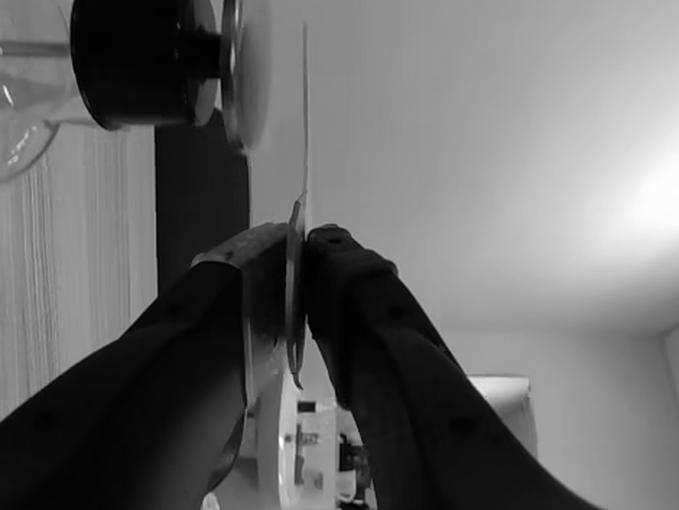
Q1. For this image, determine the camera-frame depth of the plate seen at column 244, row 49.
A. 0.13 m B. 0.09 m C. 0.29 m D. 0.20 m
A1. A. 0.13 m

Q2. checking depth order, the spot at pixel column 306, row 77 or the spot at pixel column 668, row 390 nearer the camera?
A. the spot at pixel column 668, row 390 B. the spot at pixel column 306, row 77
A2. B. the spot at pixel column 306, row 77

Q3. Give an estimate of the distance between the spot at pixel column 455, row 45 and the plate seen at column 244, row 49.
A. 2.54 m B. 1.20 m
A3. B. 1.20 m

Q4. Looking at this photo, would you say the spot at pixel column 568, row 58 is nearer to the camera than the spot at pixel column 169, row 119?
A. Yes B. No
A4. B. No

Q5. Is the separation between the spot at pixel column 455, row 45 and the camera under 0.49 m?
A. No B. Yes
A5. A. No

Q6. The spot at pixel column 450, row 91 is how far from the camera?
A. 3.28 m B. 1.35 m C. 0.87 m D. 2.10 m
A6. B. 1.35 m

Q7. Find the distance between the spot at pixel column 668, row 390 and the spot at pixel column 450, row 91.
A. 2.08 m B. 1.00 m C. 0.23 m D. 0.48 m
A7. A. 2.08 m

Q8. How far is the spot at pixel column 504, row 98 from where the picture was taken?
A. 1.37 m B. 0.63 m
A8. A. 1.37 m

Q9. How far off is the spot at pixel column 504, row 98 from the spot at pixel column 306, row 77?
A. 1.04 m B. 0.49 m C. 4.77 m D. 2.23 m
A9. B. 0.49 m

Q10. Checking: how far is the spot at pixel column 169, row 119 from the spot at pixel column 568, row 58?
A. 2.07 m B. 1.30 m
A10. B. 1.30 m

